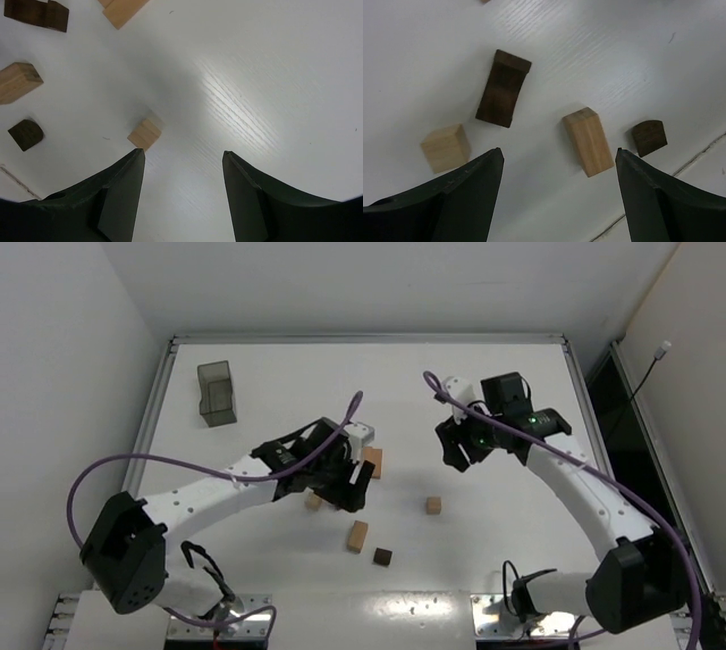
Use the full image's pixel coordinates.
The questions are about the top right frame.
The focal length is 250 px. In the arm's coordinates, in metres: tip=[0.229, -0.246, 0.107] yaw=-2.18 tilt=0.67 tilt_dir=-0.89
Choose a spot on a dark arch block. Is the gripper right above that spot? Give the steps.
Dark arch block: pixel (503, 89)
Spot straight below the gripper: (539, 117)
Gap right in the picture ≈ -0.033 m
Gap up in the picture ≈ 0.031 m
Picture right, in the arm's axes = (cos(yaw), sin(yaw)) = (cos(-2.18), sin(-2.18)) = (-0.572, -0.820)
Picture up, in the arm's axes = (-sin(yaw), cos(yaw)) = (0.820, -0.572)
Move = gap right · picture right + gap up · picture up = -0.033 · (-0.572, -0.820) + 0.031 · (0.820, -0.572) = (0.044, 0.009) m
Target = tip + move = (0.229, -0.246) + (0.044, 0.009) = (0.273, -0.237) m
Distance to move = √(0.044² + 0.009²) = 0.045 m
Lined up (within 0.02 m)? 0.045 ≥ 0.02, so no
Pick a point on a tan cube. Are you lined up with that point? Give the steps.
Tan cube: pixel (446, 149)
Spot straight below the gripper: (539, 117)
Gap right in the picture ≈ -0.081 m
Gap up in the picture ≈ -0.016 m
Picture right, in the arm's axes = (cos(yaw), sin(yaw)) = (cos(-2.18), sin(-2.18)) = (-0.572, -0.820)
Picture up, in the arm's axes = (-sin(yaw), cos(yaw)) = (0.820, -0.572)
Move = gap right · picture right + gap up · picture up = -0.081 · (-0.572, -0.820) + (-0.016) · (0.820, -0.572) = (0.033, 0.076) m
Target = tip + move = (0.229, -0.246) + (0.033, 0.076) = (0.262, -0.170) m
Distance to move = √(0.033² + 0.076²) = 0.083 m
Lined up (within 0.02 m)? 0.083 ≥ 0.02, so no
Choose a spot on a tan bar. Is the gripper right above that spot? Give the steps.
Tan bar: pixel (587, 141)
Spot straight below the gripper: (539, 117)
Gap right in the picture ≈ 0.042 m
Gap up in the picture ≈ -0.018 m
Picture right, in the arm's axes = (cos(yaw), sin(yaw)) = (cos(-2.18), sin(-2.18)) = (-0.572, -0.820)
Picture up, in the arm's axes = (-sin(yaw), cos(yaw)) = (0.820, -0.572)
Move = gap right · picture right + gap up · picture up = 0.042 · (-0.572, -0.820) + (-0.018) · (0.820, -0.572) = (-0.039, -0.024) m
Target = tip + move = (0.229, -0.246) + (-0.039, -0.024) = (0.190, -0.270) m
Distance to move = √((-0.039)² + (-0.024)²) = 0.046 m
Lined up (within 0.02 m)? 0.046 ≥ 0.02, so no
